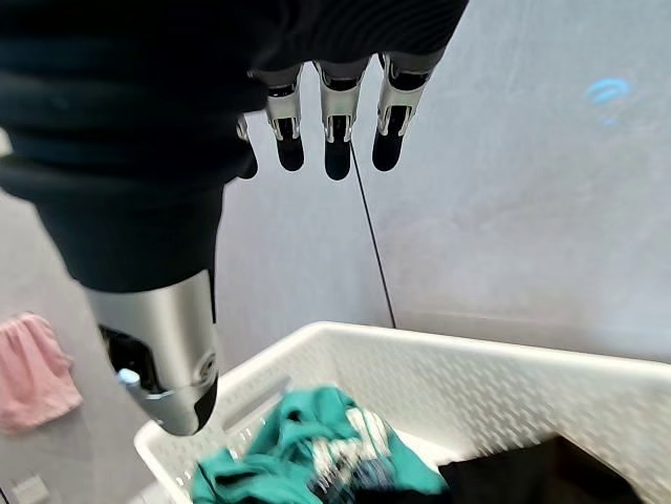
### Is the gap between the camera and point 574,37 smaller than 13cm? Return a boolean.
False

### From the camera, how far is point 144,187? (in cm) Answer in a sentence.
Point 144,187 lies at roughly 5.3cm from the camera.

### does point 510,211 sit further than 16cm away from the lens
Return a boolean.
True

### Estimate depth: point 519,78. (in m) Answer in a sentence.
Point 519,78 lies at roughly 0.338m from the camera.

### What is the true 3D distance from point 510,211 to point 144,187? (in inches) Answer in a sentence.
The distance from point 510,211 to point 144,187 is 16.3in.

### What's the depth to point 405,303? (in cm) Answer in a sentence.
Point 405,303 appears at a camera distance of 50.9cm.

